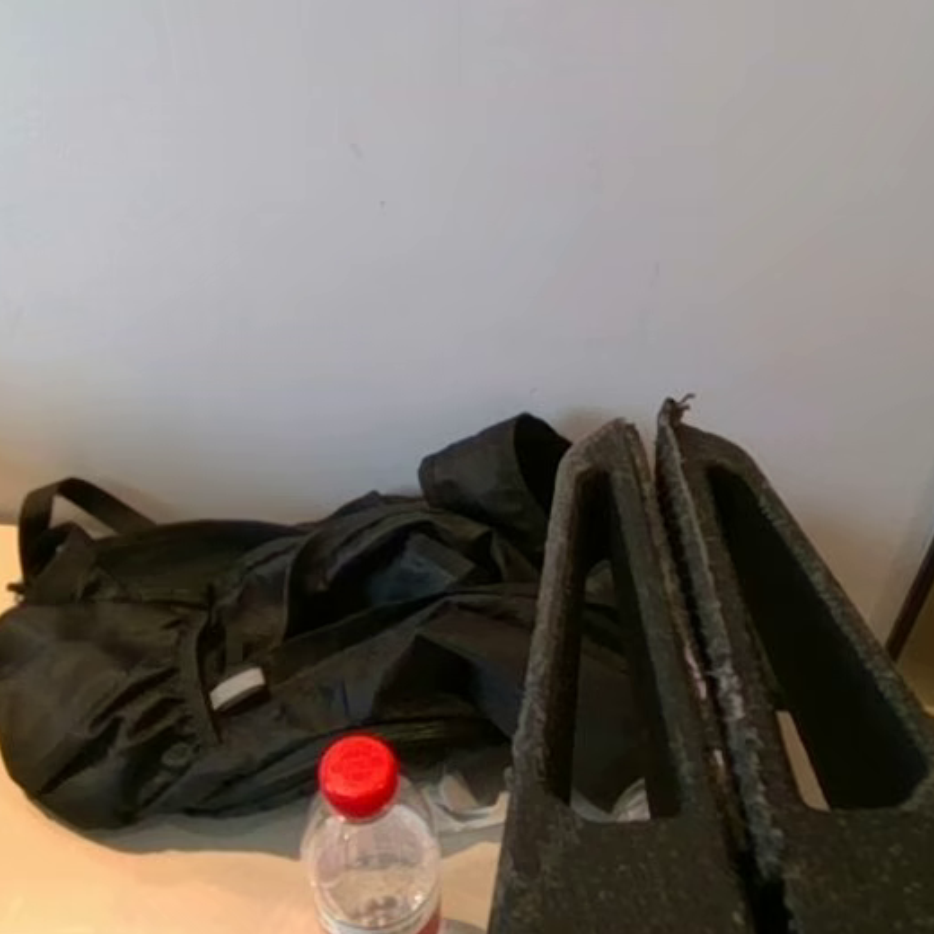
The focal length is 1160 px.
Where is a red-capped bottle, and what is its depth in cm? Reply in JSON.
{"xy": [370, 841], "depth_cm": 49.6}
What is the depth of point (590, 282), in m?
0.659
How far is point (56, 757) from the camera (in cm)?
64.7
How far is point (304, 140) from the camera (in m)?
0.605
